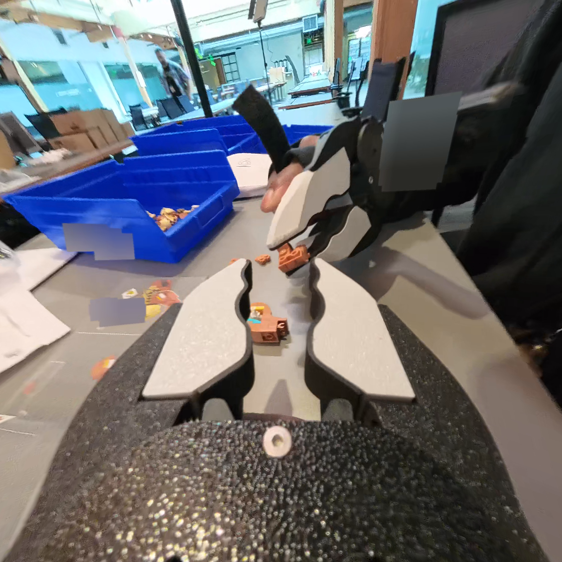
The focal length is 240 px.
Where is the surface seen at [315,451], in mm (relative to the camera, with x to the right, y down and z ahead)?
(7, 34, 47)

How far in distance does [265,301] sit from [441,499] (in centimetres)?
22.8

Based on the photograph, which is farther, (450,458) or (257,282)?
(257,282)

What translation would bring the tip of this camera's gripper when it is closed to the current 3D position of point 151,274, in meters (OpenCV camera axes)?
(-0.185, 0.002, 0.194)

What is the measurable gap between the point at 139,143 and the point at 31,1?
7016 mm

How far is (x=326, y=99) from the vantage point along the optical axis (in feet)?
10.16

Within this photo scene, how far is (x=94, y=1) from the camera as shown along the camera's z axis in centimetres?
453.3

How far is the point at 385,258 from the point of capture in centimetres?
29.1

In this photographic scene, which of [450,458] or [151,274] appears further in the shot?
[151,274]

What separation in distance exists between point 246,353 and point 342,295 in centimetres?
4.6

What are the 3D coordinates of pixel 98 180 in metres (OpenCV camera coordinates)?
(-0.373, -0.205, 0.482)

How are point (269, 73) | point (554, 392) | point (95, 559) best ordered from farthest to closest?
point (269, 73) → point (554, 392) → point (95, 559)

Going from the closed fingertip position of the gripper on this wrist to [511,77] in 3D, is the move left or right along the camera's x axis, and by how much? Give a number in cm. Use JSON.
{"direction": "right", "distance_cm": 22.5}

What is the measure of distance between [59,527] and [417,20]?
18.011ft

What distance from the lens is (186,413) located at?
6.1cm

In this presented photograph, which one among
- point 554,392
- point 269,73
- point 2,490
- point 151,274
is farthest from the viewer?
point 269,73

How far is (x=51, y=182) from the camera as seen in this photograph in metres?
0.41

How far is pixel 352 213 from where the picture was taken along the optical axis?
0.603ft

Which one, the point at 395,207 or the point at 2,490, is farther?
the point at 395,207

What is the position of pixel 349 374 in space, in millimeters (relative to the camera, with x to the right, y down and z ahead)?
(19, 26, 67)

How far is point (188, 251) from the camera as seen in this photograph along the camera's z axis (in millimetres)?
367

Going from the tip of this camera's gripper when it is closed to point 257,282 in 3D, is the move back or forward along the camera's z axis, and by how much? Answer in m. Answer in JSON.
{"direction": "forward", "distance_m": 0.149}

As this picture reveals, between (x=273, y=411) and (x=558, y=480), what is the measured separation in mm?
166

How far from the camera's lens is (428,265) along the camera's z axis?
10.67 inches

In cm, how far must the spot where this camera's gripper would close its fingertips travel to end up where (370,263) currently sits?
18.3

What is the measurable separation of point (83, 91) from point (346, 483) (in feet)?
24.90

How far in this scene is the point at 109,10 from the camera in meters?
4.66
